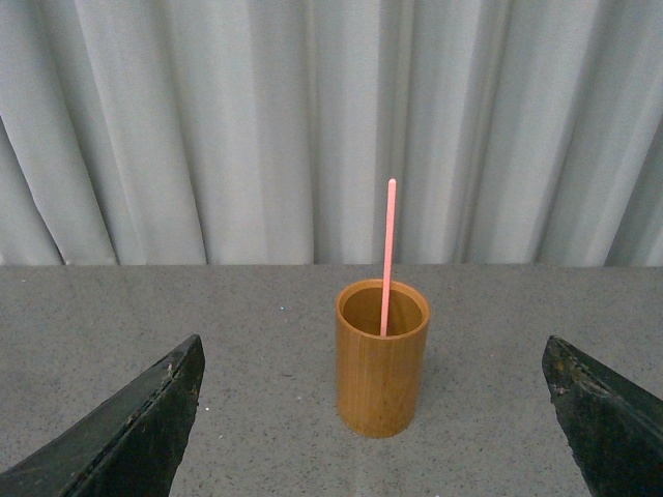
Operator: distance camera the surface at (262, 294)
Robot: about 584mm
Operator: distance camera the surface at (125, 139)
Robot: about 538mm
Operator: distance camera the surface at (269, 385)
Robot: about 444mm
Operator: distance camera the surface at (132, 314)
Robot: about 547mm
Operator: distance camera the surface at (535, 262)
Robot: about 689mm
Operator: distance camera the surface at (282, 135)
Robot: about 549mm
